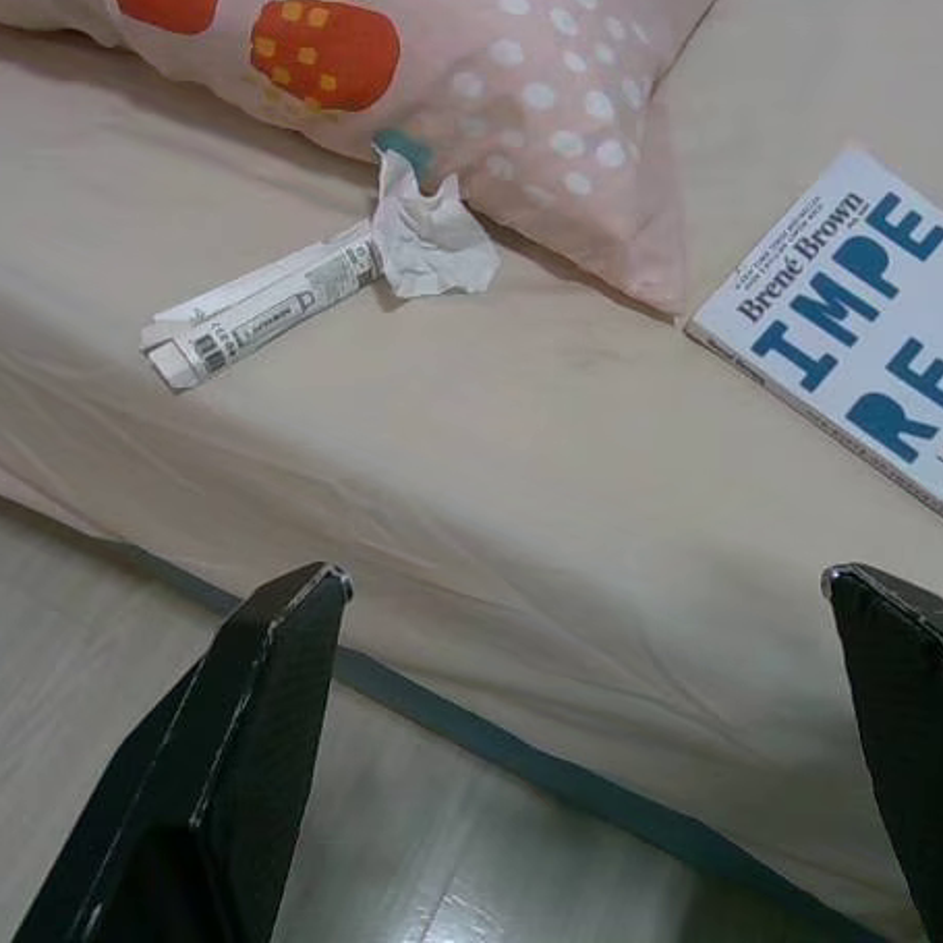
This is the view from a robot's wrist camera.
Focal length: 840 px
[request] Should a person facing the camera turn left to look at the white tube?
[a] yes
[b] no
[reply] b
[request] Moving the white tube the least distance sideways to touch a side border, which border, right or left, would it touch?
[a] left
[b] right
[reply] a
